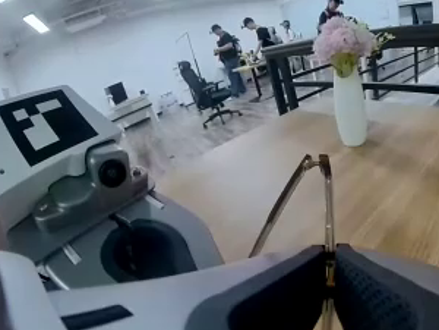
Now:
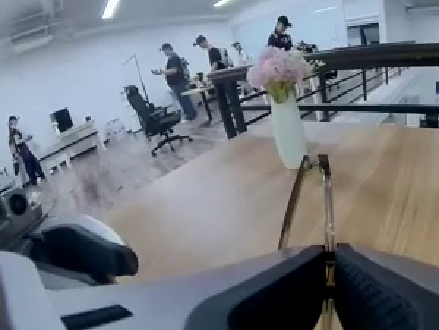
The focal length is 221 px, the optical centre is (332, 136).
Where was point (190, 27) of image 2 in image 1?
[240, 5]
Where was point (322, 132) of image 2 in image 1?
[380, 111]
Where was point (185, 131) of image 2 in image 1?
[235, 105]
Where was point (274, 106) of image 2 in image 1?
[336, 80]
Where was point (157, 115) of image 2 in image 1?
[209, 89]
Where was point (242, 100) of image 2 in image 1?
[293, 76]
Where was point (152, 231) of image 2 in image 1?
[207, 200]
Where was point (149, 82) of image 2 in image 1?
[202, 59]
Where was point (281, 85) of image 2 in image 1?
[347, 58]
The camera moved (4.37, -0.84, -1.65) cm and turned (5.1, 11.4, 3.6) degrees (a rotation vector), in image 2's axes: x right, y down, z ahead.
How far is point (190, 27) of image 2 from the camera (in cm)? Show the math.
Match in image 1: (240, 5)
Lens distortion: too large to triangulate
Depth ≈ 471.3 cm
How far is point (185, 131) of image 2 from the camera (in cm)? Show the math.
Match in image 1: (235, 105)
Lens distortion: too large to triangulate
Depth ≈ 372.8 cm
